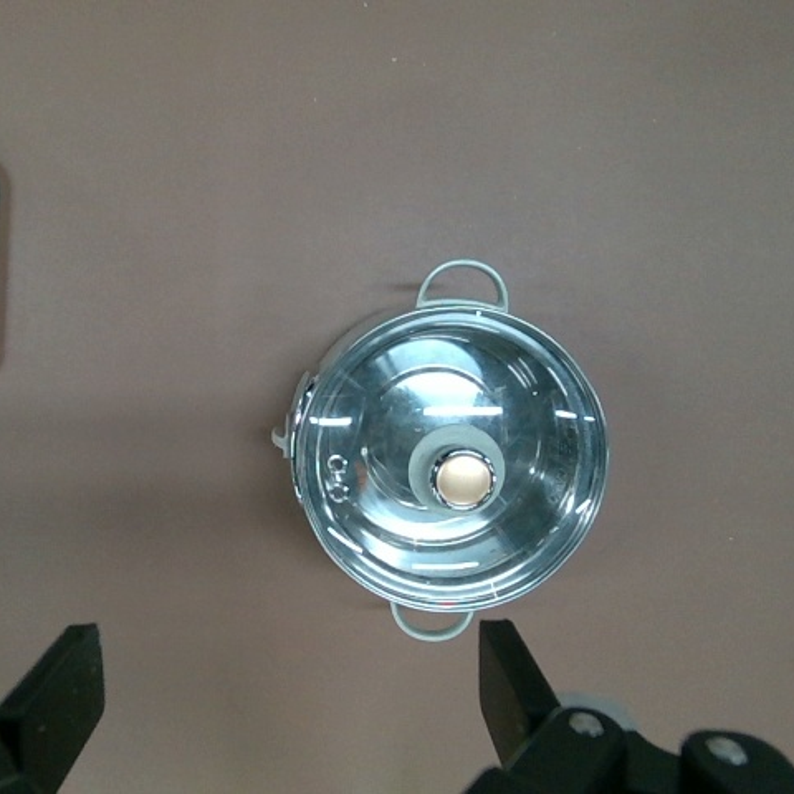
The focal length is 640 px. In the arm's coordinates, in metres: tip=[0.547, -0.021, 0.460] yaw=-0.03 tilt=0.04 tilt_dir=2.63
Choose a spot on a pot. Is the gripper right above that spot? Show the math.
Pot: at (445, 445)
Where the gripper would land: (331, 430)
Offset right in the picture ≈ 0.082 m
Offset up in the picture ≈ -0.002 m
Picture right, in the arm's axes = (cos(yaw), sin(yaw)) = (cos(-0.03), sin(-0.03)) = (1.000, -0.030)
Picture up, in the arm's axes = (-sin(yaw), cos(yaw)) = (0.030, 1.000)
Move = offset right × picture right + offset up × picture up = 0.082 × (1.000, -0.030) + (-0.002) × (0.030, 1.000) = (0.082, -0.004) m
New position = tip + move = (0.547, -0.021) + (0.082, -0.004) = (0.629, -0.025) m
Length of the move = √(0.082² + (-0.004)²) = 0.082 m
Lined up (within 0.02 m)? 0.082 ≥ 0.02, so no
